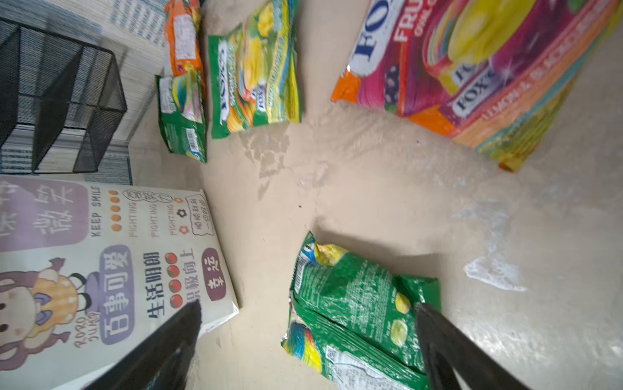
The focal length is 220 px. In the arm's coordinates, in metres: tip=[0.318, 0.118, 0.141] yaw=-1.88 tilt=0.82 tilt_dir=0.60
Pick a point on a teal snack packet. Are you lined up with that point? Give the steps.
Teal snack packet: at (180, 106)
Where the gripper would land if it went straight down: (397, 254)
Offset right in the picture ≈ -0.331 m
Offset up in the picture ≈ 0.183 m
Picture right, in the arm's axes = (cos(yaw), sin(yaw)) = (cos(-1.88), sin(-1.88)) = (-0.304, -0.953)
Picture up, in the arm's axes = (-sin(yaw), cos(yaw)) = (0.953, -0.304)
Move = offset right × picture right + offset up × picture up = -0.331 × (-0.304, -0.953) + 0.183 × (0.953, -0.304) = (0.275, 0.260) m
Target = tip + move = (0.318, 0.118) + (0.275, 0.260) = (0.593, 0.378) m
Distance to move = √(0.275² + 0.260²) = 0.378 m
Lined up (within 0.02 m)? 0.378 ≥ 0.02, so no
